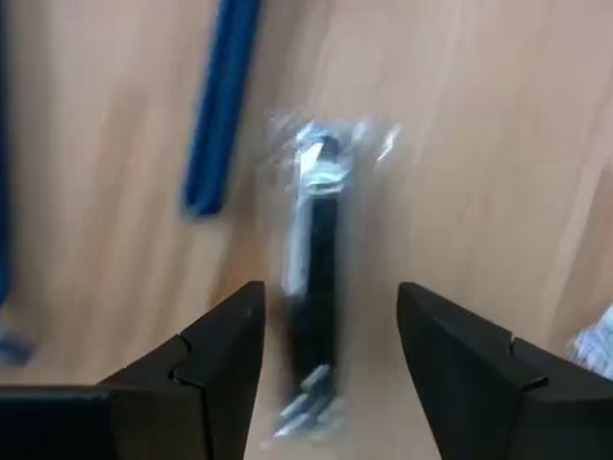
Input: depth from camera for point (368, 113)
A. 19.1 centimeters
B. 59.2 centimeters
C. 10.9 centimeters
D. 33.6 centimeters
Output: C
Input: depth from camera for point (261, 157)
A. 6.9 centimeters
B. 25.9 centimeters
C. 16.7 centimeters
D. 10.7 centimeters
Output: D
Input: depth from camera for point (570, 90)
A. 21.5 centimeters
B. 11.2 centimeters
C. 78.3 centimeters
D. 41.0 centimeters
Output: B
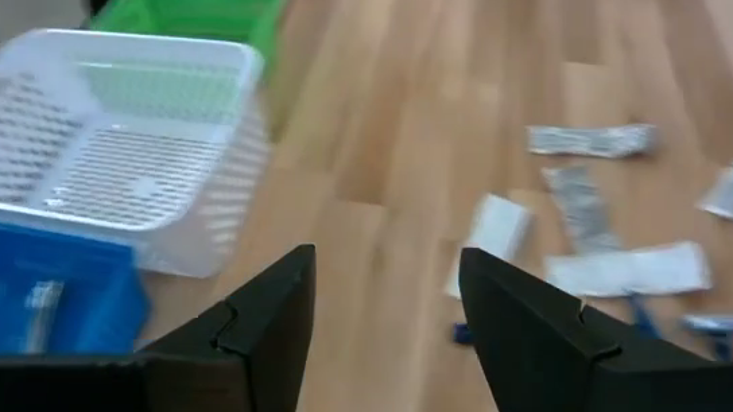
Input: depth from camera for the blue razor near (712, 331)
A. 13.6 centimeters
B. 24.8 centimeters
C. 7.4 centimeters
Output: B
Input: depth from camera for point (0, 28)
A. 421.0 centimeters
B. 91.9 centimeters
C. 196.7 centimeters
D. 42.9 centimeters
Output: C
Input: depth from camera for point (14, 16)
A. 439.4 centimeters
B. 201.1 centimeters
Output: B
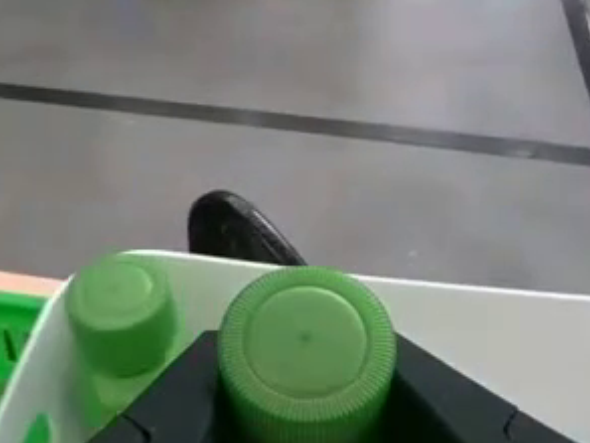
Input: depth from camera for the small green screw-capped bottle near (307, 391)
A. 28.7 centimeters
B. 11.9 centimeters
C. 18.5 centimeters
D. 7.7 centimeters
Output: D
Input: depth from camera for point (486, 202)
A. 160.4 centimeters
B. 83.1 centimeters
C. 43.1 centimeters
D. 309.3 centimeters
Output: A
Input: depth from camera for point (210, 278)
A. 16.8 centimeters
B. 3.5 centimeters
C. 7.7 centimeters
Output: A
